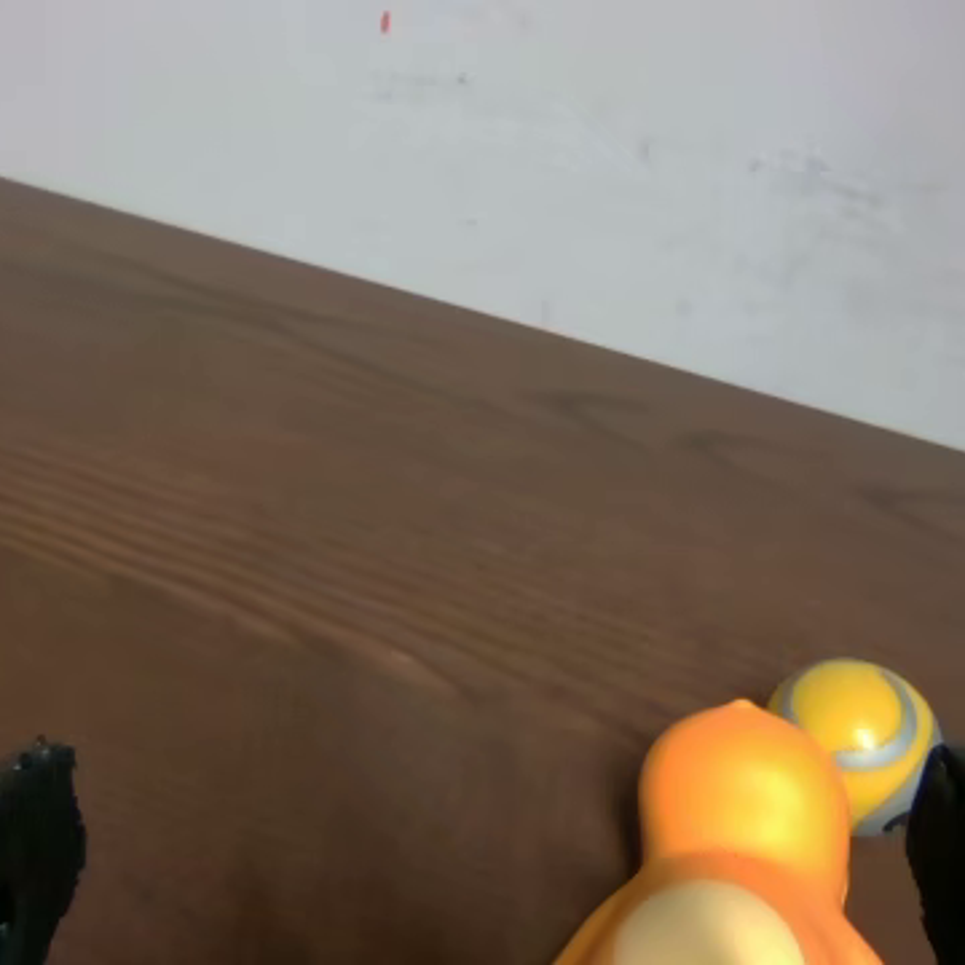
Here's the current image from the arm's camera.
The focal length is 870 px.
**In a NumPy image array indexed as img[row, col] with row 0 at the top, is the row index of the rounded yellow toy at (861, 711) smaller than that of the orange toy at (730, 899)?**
yes

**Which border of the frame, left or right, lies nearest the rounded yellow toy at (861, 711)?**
right

